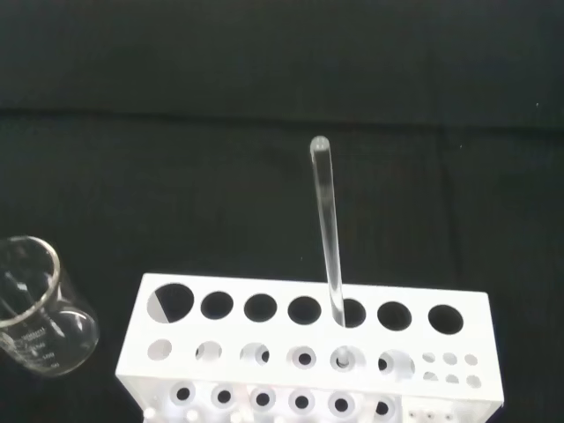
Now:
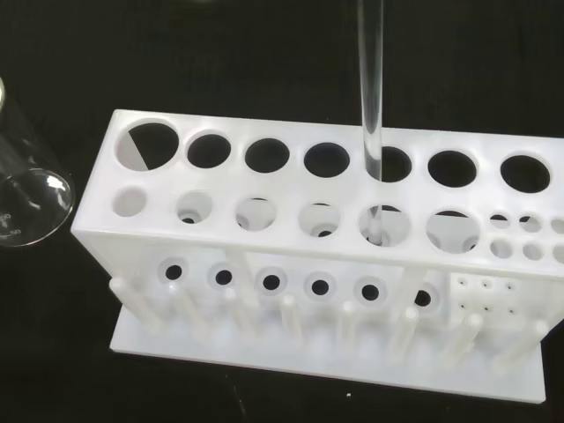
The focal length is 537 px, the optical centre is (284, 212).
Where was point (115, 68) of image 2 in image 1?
[129, 217]
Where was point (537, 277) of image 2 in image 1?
[456, 399]
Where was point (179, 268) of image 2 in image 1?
[187, 390]
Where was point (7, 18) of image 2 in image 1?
[35, 174]
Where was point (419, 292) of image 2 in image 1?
[379, 403]
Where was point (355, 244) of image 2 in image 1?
[329, 378]
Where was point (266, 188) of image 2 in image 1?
[261, 333]
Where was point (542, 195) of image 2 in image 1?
[457, 336]
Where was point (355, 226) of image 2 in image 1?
[328, 363]
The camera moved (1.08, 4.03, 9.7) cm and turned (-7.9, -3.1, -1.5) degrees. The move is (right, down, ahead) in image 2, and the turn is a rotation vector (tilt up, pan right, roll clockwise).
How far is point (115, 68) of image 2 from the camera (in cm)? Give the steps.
Same point in image 1: (129, 217)
Lens distortion: small
Corrected for the turn = (129, 217) rotated by (7.9, 3.1, 1.5) degrees = (160, 139)
Shift in y = 139 − 68 = 71 px
Pixels from centre = 139 − 212 = -73 px
Depth = (focal length × move down − pixels from centre × move ahead) ÷ shift = (537 × 4.03 − (-73) × 9.7) ÷ 71 = (2164.11 − (-708.1)) ÷ 71 = 2872.21 ÷ 71 = 40.5 cm
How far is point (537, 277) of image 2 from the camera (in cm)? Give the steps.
Same point in image 1: (456, 399)
Lens distortion: small
Corrected for the turn = (456, 399) rotated by (7.9, 3.1, 1.5) degrees = (477, 327)
Shift in x = 477 − 537 = -60 px
Pixels from centre = 477 − 284 = 193 px
Depth = (focal length × move right − pixels from centre × move ahead) ÷ shift = (537 × 1.08 − 193 × 9.7) ÷ (-60) = (579.96 − 1872.1) ÷ (-60) = -1292.14 ÷ (-60) = 21.5 cm
